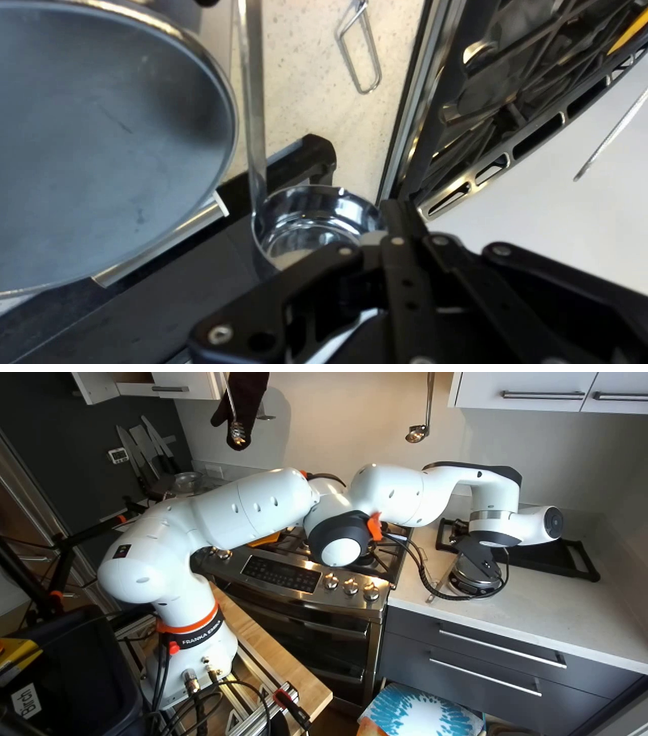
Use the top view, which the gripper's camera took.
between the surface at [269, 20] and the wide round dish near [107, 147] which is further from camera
surface at [269, 20]
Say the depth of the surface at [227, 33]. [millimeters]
155
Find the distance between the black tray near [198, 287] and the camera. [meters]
0.279
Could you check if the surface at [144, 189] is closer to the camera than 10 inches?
Yes
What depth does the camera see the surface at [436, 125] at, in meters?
0.355
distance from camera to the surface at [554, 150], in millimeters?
673
